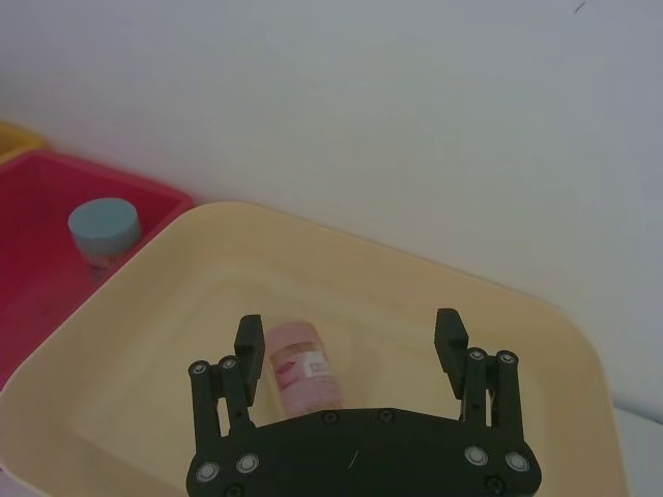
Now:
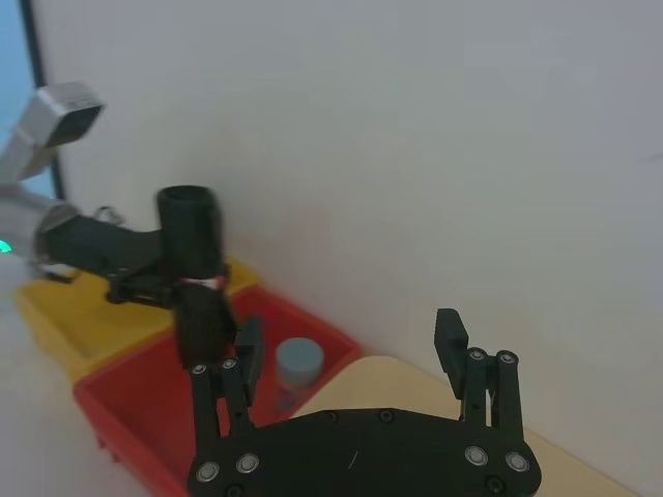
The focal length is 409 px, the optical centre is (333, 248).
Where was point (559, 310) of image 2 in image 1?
[406, 88]
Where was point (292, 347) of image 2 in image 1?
[93, 211]
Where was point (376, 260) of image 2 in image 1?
[180, 74]
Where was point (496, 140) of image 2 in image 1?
out of view
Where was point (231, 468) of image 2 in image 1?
on the gripper
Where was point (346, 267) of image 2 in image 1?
[147, 95]
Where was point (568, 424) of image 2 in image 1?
[429, 228]
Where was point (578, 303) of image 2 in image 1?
[426, 74]
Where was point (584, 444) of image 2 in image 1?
[446, 246]
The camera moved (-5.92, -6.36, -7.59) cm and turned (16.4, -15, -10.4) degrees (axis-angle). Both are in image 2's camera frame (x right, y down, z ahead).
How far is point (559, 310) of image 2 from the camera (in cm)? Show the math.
Match in image 1: (406, 88)
Lens distortion: small
Corrected for the turn = (406, 88) rotated by (-16.4, 15, 10.4) degrees = (535, 230)
Disparity in y = 230 - 310 = -80 px
Pixels from centre = 230 - 248 = -18 px
Depth = (focal length * move down - pixels from centre * move ahead) / disparity = (409 * (-6.36) - (-18) * (-7.59)) / (-80) = (-2601.24 - 136.62) / (-80) = -2737.86 / (-80) = 34.2 cm
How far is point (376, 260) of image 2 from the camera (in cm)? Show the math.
Match in image 1: (180, 74)
Lens distortion: small
Corrected for the turn = (180, 74) rotated by (-16.4, 15, 10.4) degrees = (320, 193)
Disparity in y = 193 - 260 = -67 px
Pixels from centre = 193 - 248 = -55 px
Depth = (focal length * move down - pixels from centre * move ahead) / disparity = (409 * (-6.36) - (-55) * (-7.59)) / (-67) = (-2601.24 - 417.45) / (-67) = -3018.69 / (-67) = 45.1 cm
